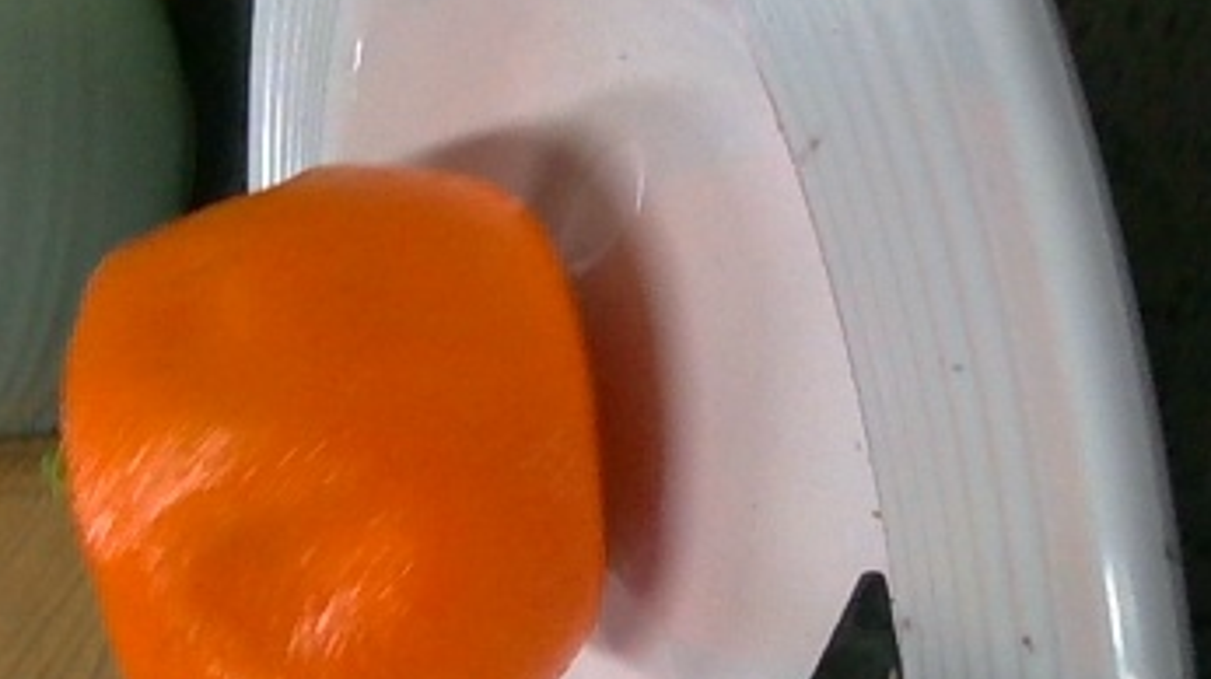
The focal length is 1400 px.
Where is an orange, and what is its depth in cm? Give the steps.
Position in the image: (327, 418)
Edge pixels: (67, 491), (594, 447)
Size in pixels = sqrt((594 - 67)**2 + (491 - 447)**2) = 529 px
Real size ~ 5.6 cm
Distance from the camera = focal length * real size / size in pixels = 1400 * 5.6 / 529 = 14.8 cm
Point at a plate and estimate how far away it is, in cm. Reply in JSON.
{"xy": [512, 1], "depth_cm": 17.8}
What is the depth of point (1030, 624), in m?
0.067
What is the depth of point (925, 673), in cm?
7.7
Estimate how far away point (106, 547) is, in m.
0.145
